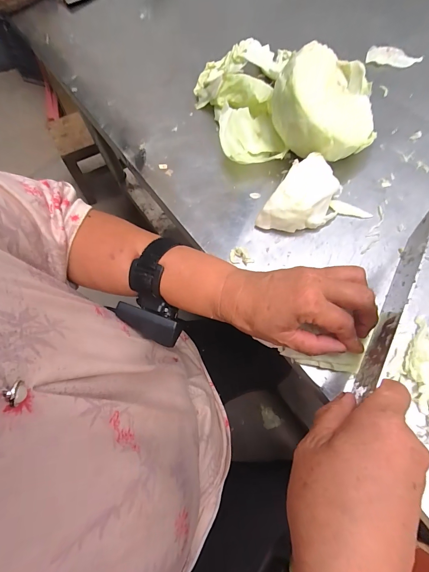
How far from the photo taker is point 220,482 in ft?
1.266

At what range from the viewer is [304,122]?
33.0 centimetres

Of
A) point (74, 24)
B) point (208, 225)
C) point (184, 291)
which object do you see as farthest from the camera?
point (74, 24)

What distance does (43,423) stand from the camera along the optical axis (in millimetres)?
174

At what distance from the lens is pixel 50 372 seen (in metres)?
0.189

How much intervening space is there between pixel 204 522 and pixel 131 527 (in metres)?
0.201

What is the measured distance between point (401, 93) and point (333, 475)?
0.538 m

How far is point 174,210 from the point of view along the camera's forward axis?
37.5cm

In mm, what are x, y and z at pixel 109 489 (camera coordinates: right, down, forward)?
(-72, 140, 191)

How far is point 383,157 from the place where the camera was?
405 millimetres

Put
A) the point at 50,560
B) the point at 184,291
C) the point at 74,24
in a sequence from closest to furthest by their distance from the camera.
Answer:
the point at 50,560, the point at 184,291, the point at 74,24

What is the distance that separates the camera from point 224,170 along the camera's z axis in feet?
1.294

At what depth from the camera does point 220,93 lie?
1.352 feet

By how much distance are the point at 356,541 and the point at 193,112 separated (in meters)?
0.484

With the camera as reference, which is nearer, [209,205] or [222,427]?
[209,205]

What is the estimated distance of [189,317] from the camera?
0.591m

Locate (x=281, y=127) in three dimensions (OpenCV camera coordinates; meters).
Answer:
(0.077, -0.180, 0.359)

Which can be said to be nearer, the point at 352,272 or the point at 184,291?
the point at 352,272

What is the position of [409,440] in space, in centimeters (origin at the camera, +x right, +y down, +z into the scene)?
(10.5, 8.4, 15.2)

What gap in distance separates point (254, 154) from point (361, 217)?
156 millimetres

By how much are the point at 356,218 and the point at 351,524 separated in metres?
0.321

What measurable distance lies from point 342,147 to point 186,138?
0.649 feet

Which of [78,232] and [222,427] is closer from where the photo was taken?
[78,232]
